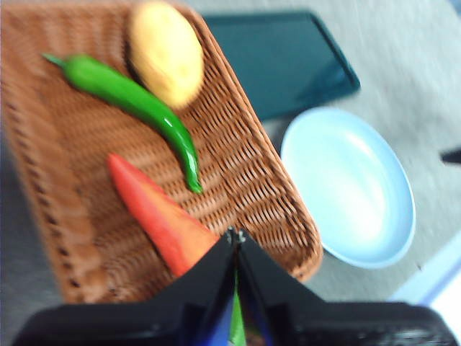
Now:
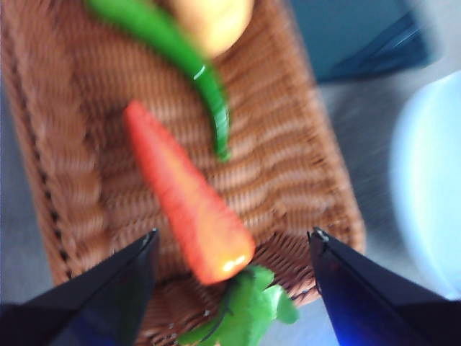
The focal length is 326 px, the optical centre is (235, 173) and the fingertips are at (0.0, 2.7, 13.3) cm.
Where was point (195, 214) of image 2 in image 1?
[179, 236]
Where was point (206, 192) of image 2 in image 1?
[185, 217]
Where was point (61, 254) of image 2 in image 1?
[72, 282]
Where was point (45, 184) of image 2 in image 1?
[54, 225]
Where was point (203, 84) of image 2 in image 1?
[172, 133]
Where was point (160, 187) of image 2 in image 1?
[147, 218]
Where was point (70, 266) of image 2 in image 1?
[82, 292]
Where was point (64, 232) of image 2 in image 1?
[72, 264]
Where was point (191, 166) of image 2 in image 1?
[169, 199]
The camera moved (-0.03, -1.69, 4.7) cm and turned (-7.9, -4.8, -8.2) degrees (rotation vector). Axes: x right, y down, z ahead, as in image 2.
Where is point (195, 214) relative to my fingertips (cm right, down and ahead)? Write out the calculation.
Same point in image 1: (179, 236)
Lens distortion: small
With the camera's turn undone = (179, 236) rotated by (7.9, 4.8, 8.2) degrees = (202, 184)
Shift in y = 184 − 214 = -30 px
Pixels from centre = 184 − 173 = 11 px
Depth = (focal length × move down − pixels from centre × move ahead) / shift = (326 × (-1.69) − 11 × 4.7) / (-30) = (-550.94 − 51.7) / (-30) = -602.64 / (-30) = 20.1 cm
Right of the camera = (x − centre x) × depth / focal length = (195 − 235) × 20.1 / 326 = -2.5 cm
Down from the camera = (y − centre y) × depth / focal length = (214 − 173) × 20.1 / 326 = 2.5 cm
From the fingertips = (right, down, depth) − fingertips = (-2.5, 2.5, 20.1) − (0.0, 2.7, 13.3) = (-2.5, -0.2, 6.8) cm
Would closing now pinch that exact spot? no
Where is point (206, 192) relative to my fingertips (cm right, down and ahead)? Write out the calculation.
Same point in image 1: (185, 217)
Lens distortion: small
With the camera's turn undone = (185, 217) rotated by (7.9, 4.8, 8.2) degrees = (210, 166)
Shift in y = 166 − 192 = -26 px
Pixels from centre = 166 − 173 = -7 px
Depth = (focal length × move down − pixels from centre × move ahead) / shift = (326 × (-1.69) − (-7) × 4.7) / (-26) = (-550.94 − (-32.9)) / (-26) = -518.04 / (-26) = 19.9 cm
Right of the camera = (x − centre x) × depth / focal length = (206 − 235) × 19.9 / 326 = -1.8 cm
Down from the camera = (y − centre y) × depth / focal length = (192 − 173) × 19.9 / 326 = 1.2 cm
From the fingertips = (right, down, depth) − fingertips = (-1.8, 1.2, 19.9) − (0.0, 2.7, 13.3) = (-1.8, -1.5, 6.6) cm
Would closing now pinch that exact spot? no
